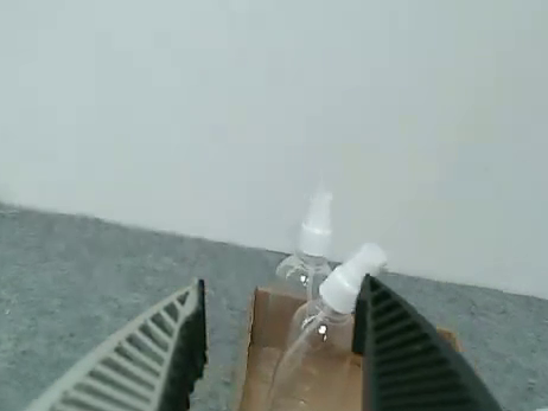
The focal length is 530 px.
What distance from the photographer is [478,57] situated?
502 millimetres

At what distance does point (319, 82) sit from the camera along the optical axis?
0.500m

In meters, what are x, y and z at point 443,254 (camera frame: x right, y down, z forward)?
(0.185, 0.053, 0.592)

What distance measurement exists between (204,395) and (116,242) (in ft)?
0.654

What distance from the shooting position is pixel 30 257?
46.0 centimetres

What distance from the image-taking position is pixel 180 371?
10.1cm

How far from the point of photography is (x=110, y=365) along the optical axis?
9.5 centimetres

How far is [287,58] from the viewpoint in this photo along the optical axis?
48.8cm

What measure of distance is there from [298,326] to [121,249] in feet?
0.794

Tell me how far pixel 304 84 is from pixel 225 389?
278 millimetres

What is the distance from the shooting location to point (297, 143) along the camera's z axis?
1.720 feet

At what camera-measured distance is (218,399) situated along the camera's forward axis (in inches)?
14.51

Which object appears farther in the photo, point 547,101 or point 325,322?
point 547,101

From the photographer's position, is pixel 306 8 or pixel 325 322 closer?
pixel 325 322

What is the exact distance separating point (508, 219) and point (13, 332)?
485 mm

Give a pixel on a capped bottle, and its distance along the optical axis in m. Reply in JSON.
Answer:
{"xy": [305, 371], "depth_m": 0.337}

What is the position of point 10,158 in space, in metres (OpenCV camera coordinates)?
(-0.251, -0.045, 0.507)

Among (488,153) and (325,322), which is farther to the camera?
(488,153)
